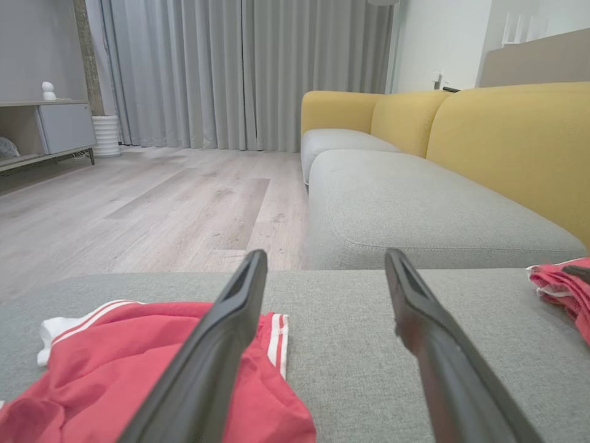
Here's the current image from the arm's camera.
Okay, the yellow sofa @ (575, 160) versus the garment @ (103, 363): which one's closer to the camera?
The garment is in front.
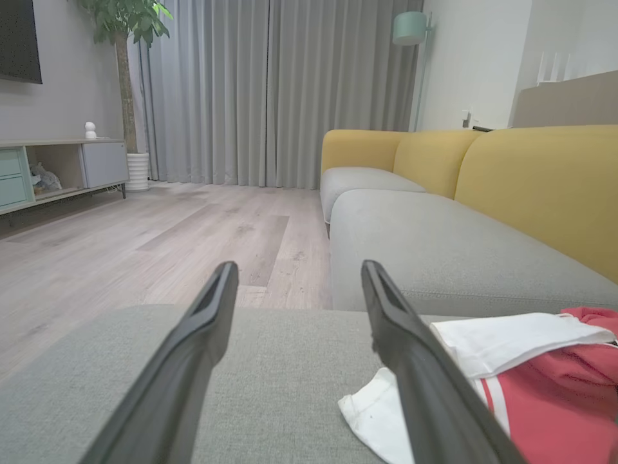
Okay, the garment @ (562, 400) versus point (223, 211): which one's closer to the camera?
The garment @ (562, 400) is in front.
